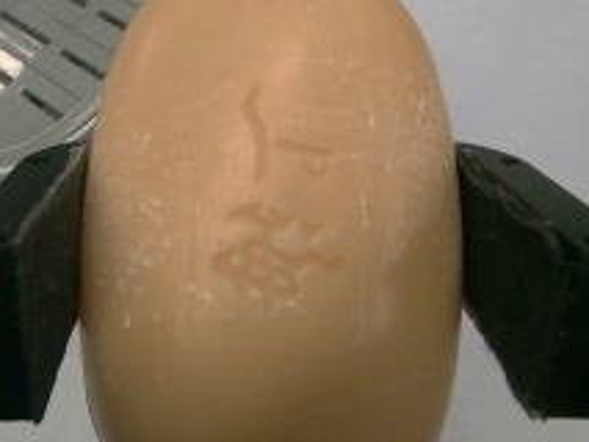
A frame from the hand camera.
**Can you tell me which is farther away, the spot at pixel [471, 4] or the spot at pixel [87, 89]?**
The spot at pixel [471, 4]

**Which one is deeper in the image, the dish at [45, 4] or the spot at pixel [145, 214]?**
The dish at [45, 4]

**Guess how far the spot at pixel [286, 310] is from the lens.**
0.075 meters

